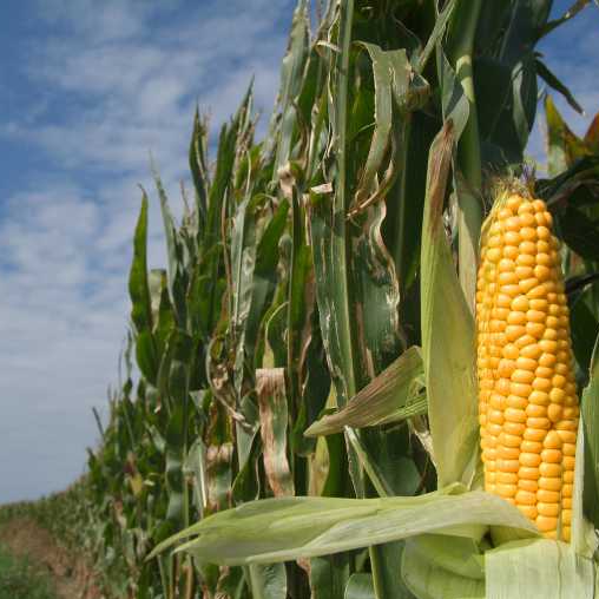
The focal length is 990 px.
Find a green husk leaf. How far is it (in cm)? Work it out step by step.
Pixel: (342, 524)
Edge pixels: (155, 548), (515, 509)
Size in pixels = sqrt((515 - 155)^2 + (548 - 509)^2) = 362 px
Real size: about 17.8 cm
Distance from the camera = focal length * real size / size in pixels = 990 * 17.8 / 362 = 48.7 cm
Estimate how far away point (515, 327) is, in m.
0.497
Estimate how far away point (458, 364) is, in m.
0.542
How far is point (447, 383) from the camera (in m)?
0.538
